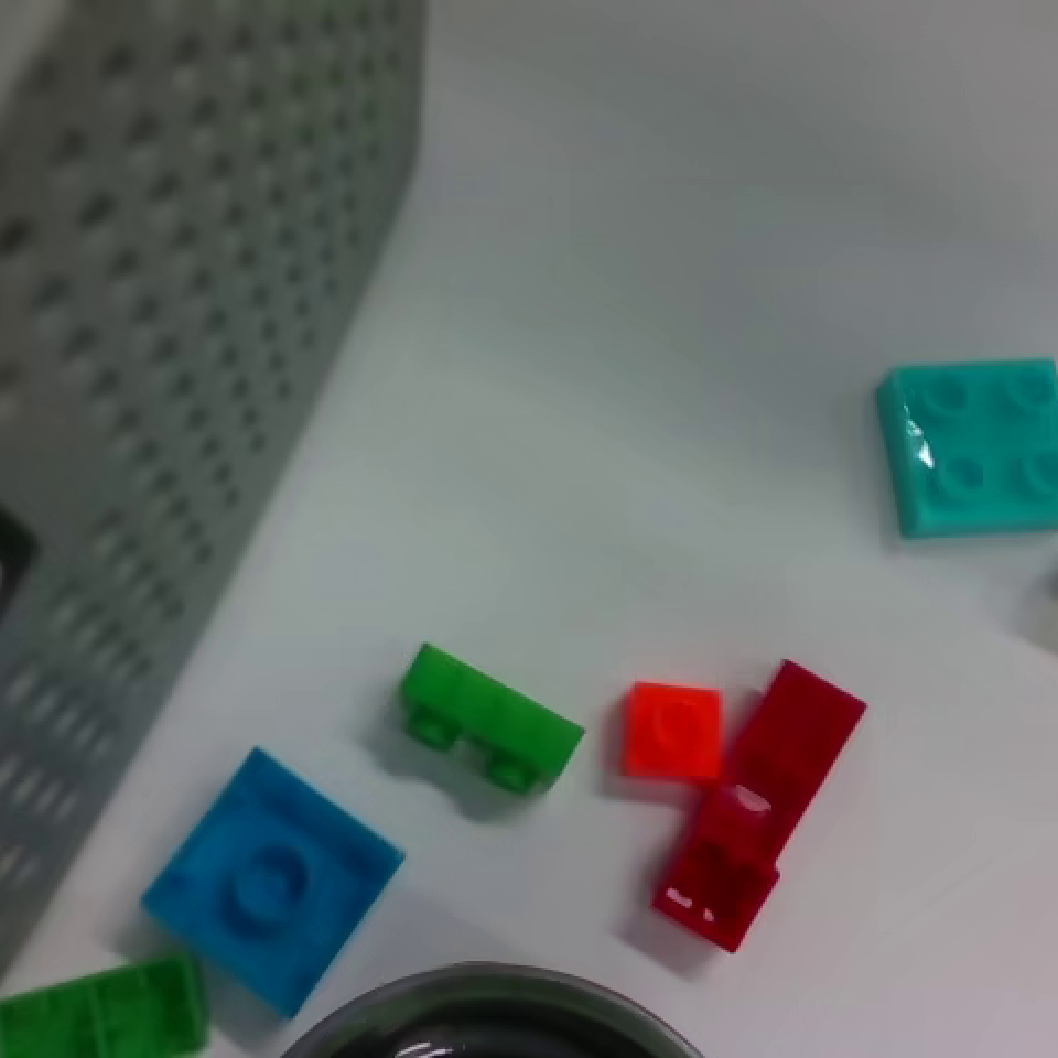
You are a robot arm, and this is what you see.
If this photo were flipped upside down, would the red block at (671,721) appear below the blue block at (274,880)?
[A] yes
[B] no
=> [A] yes
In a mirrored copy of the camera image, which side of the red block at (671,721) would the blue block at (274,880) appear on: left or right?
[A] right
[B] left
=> [A] right
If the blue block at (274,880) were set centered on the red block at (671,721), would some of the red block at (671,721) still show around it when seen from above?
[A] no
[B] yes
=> [A] no
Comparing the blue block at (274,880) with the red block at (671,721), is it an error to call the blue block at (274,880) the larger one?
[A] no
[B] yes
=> [A] no
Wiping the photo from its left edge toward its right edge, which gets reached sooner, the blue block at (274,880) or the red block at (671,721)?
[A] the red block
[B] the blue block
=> [B] the blue block
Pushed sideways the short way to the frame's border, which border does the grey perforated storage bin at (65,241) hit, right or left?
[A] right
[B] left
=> [B] left
